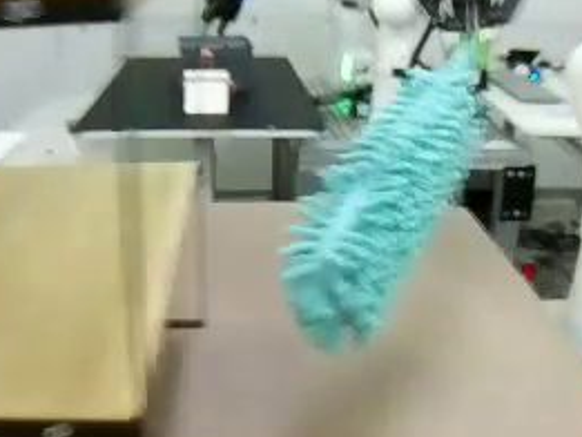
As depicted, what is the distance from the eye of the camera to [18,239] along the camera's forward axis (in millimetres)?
517

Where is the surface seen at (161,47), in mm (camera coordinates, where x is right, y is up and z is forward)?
(-565, 766, 3528)

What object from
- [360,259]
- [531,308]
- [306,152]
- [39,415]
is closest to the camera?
[39,415]

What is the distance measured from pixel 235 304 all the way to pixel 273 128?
115.5 centimetres

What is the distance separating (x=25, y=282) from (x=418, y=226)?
0.298m

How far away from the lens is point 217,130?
189.4cm

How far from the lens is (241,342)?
0.725 m

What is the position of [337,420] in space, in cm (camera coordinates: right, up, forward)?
(3.8, -15.6, 61.4)

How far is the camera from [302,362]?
2.280 ft

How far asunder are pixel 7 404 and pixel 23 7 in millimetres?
177

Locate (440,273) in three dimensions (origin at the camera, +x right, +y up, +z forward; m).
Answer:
(0.166, -0.059, 0.888)

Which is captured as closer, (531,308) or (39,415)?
(39,415)

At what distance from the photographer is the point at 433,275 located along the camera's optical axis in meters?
0.879

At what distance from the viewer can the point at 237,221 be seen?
1.018 meters

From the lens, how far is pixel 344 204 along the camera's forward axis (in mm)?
574

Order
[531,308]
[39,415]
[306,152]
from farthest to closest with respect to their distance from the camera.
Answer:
[306,152], [531,308], [39,415]

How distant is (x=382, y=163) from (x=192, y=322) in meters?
0.266

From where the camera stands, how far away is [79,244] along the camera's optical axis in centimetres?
51.6

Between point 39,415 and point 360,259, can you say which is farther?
point 360,259

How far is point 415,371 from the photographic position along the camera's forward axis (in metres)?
0.688

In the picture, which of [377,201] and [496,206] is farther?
[496,206]

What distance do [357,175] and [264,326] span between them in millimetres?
218

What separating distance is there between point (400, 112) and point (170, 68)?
202.0cm
